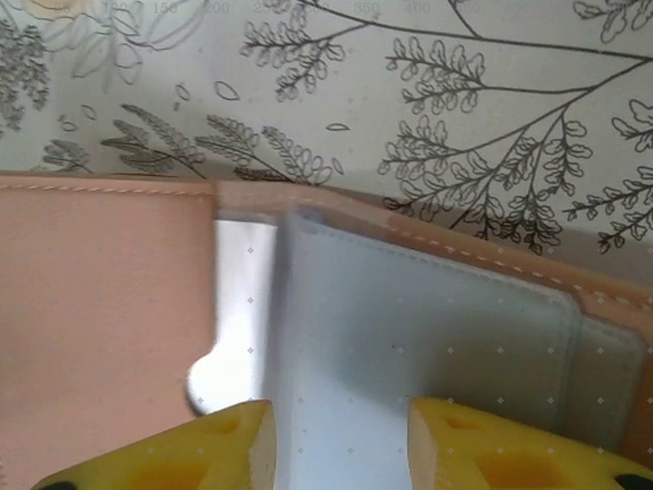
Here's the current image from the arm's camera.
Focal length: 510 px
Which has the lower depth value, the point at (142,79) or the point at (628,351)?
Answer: In the depth comparison of the point at (142,79) and the point at (628,351), the closer one is the point at (628,351).
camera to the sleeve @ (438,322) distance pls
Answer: The scene depth at the sleeve @ (438,322) is 9.3 centimeters.
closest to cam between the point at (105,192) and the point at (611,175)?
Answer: The point at (105,192) and the point at (611,175) differ in depth, and the closer of them is the point at (611,175).
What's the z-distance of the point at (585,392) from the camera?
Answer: In camera coordinates, the point at (585,392) has a depth of 8.3 centimeters.
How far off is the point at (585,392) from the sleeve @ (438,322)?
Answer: Measured point to point, the sleeve @ (438,322) and the point at (585,392) are 2.6 centimeters apart.
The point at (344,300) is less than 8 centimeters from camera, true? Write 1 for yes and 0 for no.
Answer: 0
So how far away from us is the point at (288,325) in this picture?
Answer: Along the camera's viewing axis, the point at (288,325) is 11.3 centimeters out.
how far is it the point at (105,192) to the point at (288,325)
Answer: The vector from the point at (105,192) to the point at (288,325) has a length of 4.8 centimeters.
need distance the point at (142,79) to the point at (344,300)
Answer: Between the point at (142,79) and the point at (344,300), the distance is 7.6 centimeters.
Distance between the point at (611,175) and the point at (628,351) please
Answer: As the crow flies, the point at (611,175) to the point at (628,351) is 2.9 centimeters.
